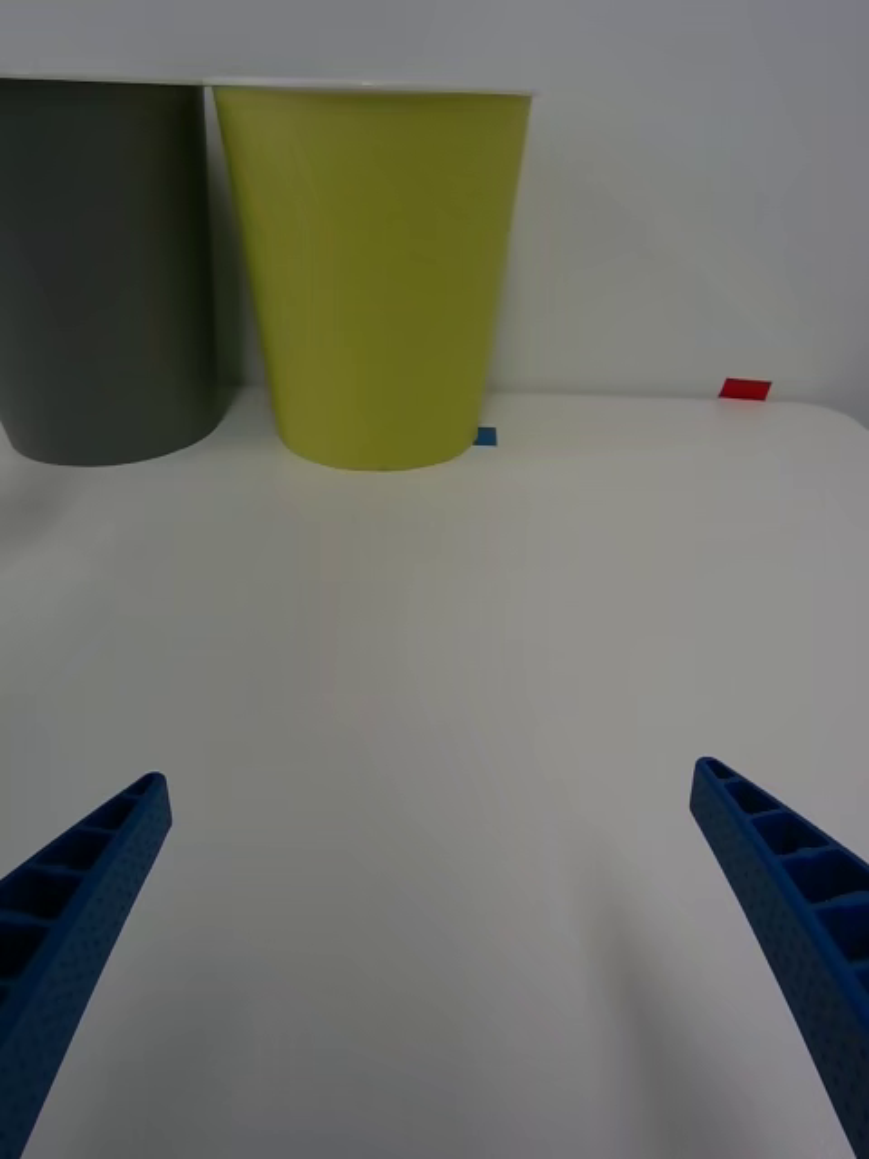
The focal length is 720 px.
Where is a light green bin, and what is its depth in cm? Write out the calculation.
Pixel: (377, 272)
Opposite edges: (363, 469), (373, 92)
Size in the image = √((373 − 363)² + (469 − 92)²) = 377 px
Real size ≈ 22.4 cm
Distance = focal length × real size / size in the image = 720 × 22.4 / 377 = 42.8 cm
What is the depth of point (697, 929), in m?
0.224
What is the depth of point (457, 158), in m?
0.400
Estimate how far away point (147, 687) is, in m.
0.325
